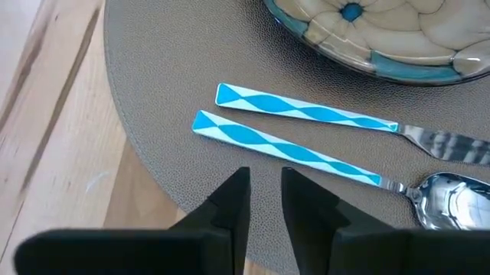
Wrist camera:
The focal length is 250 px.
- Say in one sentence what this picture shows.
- Two utensils with blue and white diamond-patterned handles lie on a round grey-brown placemat beside a decorated bowl, with dark gripper fingers in front.
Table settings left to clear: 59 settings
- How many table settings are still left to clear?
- 59 settings
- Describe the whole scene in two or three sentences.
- A round, textured grey-brown placemat sits on a light wooden surface. On it are a spoon and another metal utensil with matching blue and white handles, along with part of a cream and teal bowl at the upper right. The black fingers of a gripper reach in from the bottom.
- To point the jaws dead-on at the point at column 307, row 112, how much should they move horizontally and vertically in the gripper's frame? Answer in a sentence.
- Adjust 3.1 centimeters right and 1.3 centimeters up.
